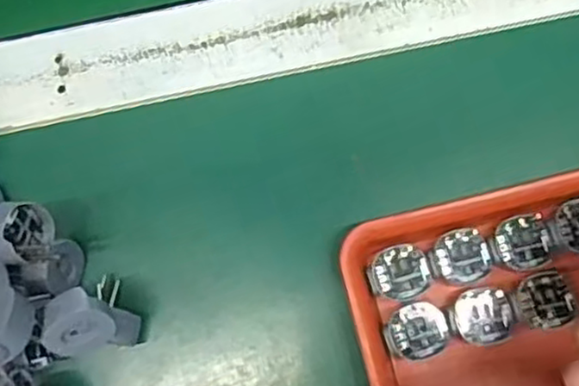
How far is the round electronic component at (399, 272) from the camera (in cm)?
31.6
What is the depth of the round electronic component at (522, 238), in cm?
31.9
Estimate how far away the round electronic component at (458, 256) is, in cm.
31.9
